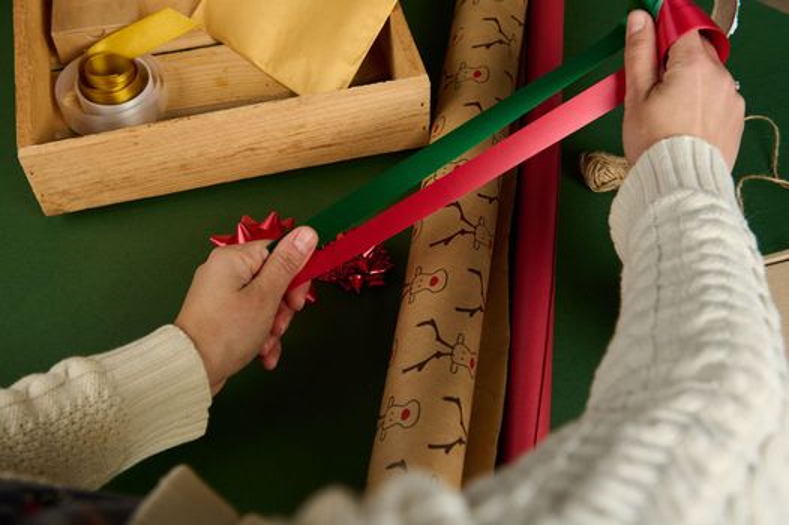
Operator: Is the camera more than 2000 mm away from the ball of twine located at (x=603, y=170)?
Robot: no
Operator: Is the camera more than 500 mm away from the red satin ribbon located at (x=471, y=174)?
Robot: yes
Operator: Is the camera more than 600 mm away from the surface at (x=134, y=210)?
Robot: yes
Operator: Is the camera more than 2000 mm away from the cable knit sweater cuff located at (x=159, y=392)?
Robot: no
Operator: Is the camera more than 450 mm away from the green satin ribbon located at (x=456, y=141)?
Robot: yes
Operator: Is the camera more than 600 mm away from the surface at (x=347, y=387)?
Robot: yes
